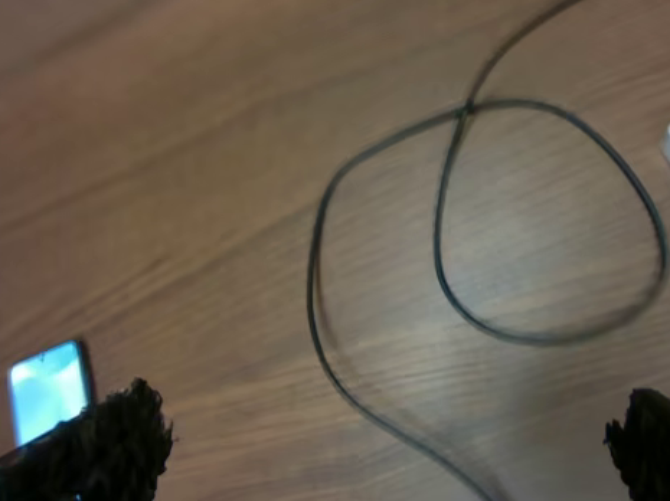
what is distance of the phone at (48,379) to the camera
(in millimetres) Roughly is fine.

392 mm.

gripper to the phone at (48,379): go left or go right?

Left.

